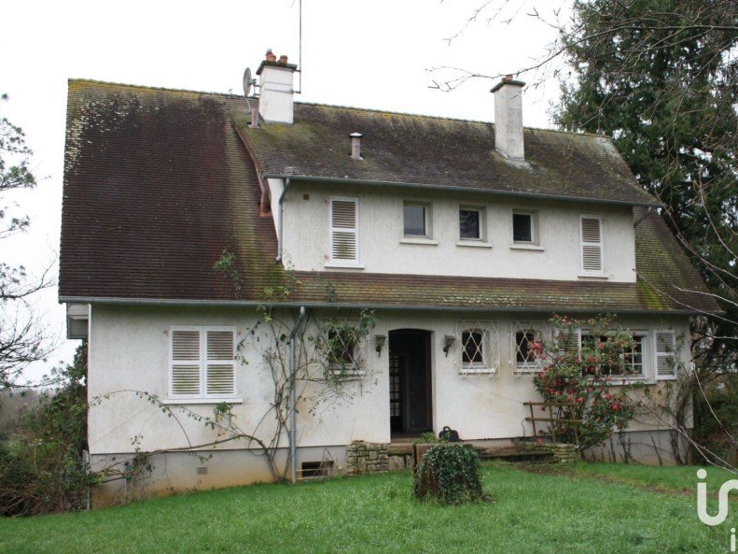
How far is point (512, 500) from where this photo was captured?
469 inches

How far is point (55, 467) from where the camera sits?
15349mm

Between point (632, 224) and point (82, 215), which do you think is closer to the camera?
point (82, 215)

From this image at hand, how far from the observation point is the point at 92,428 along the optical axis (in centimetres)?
1527

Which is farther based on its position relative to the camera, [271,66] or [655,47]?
[271,66]

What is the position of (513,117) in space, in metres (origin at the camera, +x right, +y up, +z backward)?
(3.64, 4.02, -20.78)

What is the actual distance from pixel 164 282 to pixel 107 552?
6383 mm

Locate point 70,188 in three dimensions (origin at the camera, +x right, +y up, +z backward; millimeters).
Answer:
(-6128, 1820, -17057)

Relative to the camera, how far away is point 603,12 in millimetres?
6502

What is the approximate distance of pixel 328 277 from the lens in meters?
17.3

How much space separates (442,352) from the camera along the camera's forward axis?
1776cm

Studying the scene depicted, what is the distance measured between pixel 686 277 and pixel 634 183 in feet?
8.96

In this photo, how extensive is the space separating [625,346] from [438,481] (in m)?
7.65

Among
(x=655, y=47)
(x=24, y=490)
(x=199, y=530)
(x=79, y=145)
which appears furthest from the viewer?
(x=79, y=145)

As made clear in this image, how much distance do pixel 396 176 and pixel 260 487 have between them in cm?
701

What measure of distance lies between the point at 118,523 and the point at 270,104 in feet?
35.6

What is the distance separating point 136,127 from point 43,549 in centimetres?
1100

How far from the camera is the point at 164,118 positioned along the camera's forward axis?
19.9m

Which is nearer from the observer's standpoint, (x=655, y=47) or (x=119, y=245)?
(x=655, y=47)

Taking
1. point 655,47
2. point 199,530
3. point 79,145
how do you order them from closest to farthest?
point 655,47, point 199,530, point 79,145

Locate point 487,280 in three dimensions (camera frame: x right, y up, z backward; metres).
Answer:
(2.66, -0.08, -18.53)

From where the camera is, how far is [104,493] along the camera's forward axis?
15.2 m

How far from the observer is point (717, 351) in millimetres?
25941
